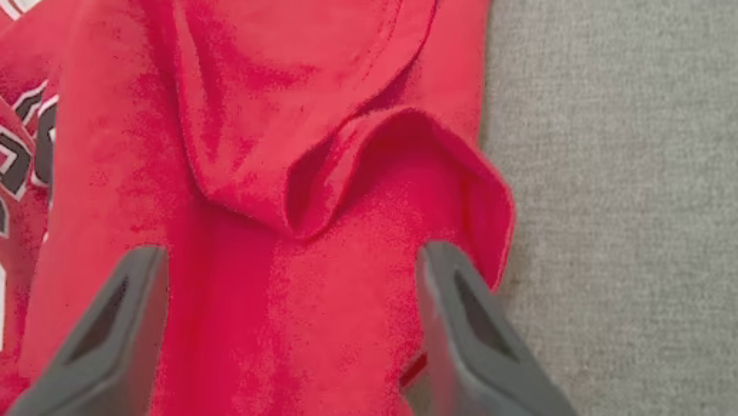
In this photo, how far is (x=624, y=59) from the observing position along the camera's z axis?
21.1 cm

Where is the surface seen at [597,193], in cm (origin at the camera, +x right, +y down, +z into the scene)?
(5.8, -0.3, 18.3)

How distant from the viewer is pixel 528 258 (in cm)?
17.7

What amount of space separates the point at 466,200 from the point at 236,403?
0.073m

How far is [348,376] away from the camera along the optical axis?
0.497 ft

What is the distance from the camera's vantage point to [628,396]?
0.487 ft

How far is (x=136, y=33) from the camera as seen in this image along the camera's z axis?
0.218 metres

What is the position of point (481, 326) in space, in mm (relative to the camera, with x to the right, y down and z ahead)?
(15, 16, 94)

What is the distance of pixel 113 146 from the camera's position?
189 mm

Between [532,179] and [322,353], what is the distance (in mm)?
76

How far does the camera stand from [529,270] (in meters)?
0.174

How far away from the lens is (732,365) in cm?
14.5

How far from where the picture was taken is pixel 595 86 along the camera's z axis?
0.207 metres

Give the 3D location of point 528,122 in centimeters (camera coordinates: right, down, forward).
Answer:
(4.6, -2.5, 20.7)
